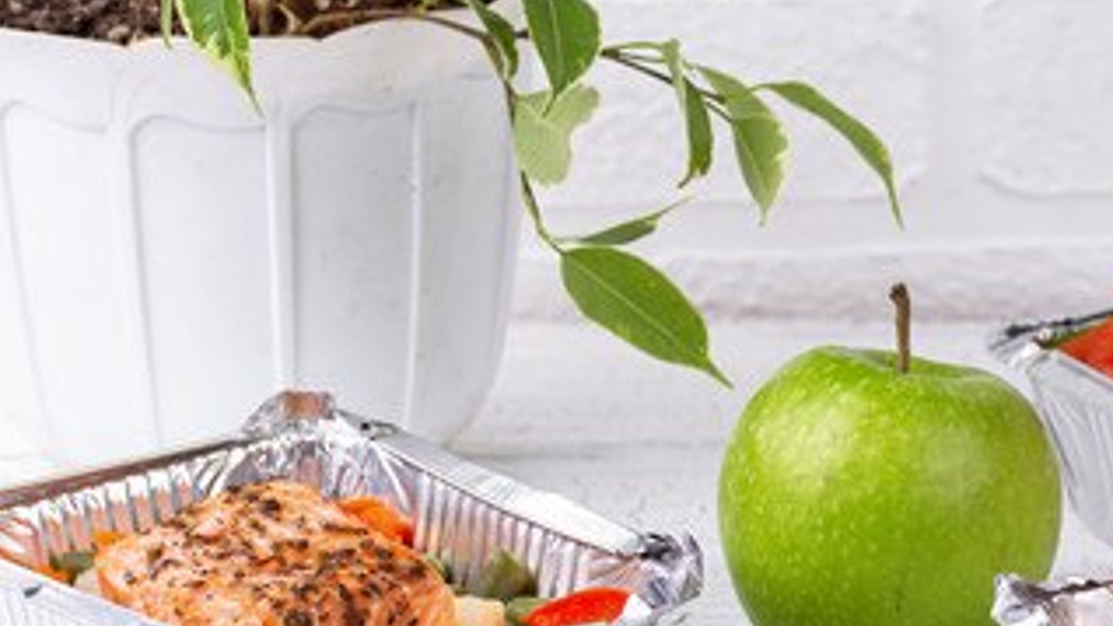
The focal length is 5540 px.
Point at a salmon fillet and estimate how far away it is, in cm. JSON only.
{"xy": [278, 578], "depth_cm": 110.0}
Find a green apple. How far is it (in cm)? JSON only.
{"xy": [883, 515], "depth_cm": 114.7}
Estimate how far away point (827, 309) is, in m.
1.488
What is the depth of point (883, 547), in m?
1.152
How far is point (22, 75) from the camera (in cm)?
123.6
